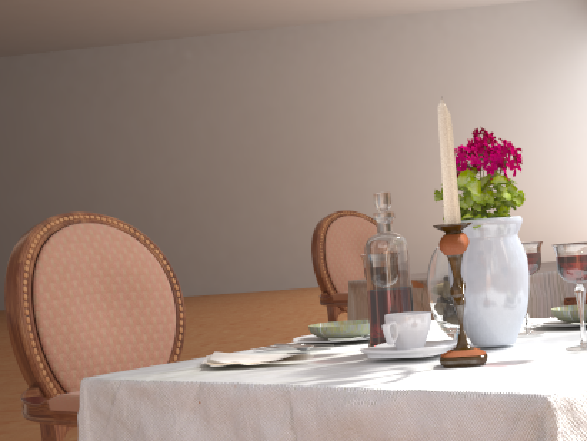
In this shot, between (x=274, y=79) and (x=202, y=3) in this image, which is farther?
(x=274, y=79)

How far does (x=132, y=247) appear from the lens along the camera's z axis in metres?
2.47

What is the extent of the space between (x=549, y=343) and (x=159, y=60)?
18.4 meters

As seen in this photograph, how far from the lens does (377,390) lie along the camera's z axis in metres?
1.39

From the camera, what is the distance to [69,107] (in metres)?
20.1

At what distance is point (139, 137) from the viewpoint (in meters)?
19.9

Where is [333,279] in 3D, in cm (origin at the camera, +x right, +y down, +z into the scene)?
(16, 23, 489)

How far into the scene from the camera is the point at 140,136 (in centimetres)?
1988

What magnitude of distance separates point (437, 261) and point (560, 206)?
56.7 ft

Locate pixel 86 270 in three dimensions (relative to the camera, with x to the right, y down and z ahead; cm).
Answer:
(-39, 9, 238)

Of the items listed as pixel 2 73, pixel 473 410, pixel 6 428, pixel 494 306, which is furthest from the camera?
pixel 2 73

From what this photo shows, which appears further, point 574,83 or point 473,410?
point 574,83

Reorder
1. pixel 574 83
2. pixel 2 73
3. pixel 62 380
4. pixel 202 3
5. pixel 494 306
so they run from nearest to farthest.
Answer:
pixel 494 306 < pixel 62 380 < pixel 202 3 < pixel 574 83 < pixel 2 73

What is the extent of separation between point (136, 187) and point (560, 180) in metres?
6.52

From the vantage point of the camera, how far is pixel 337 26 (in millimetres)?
19297

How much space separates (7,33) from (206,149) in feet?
11.3

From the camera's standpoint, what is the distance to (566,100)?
18676mm

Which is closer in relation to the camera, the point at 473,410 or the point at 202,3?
the point at 473,410

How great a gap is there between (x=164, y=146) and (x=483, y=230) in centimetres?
1829

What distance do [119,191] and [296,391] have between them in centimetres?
1868

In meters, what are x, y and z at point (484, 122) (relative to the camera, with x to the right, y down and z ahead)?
(2.86, -1.47, 18.90)

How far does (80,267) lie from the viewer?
7.77 feet

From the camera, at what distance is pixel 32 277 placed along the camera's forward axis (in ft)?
7.55
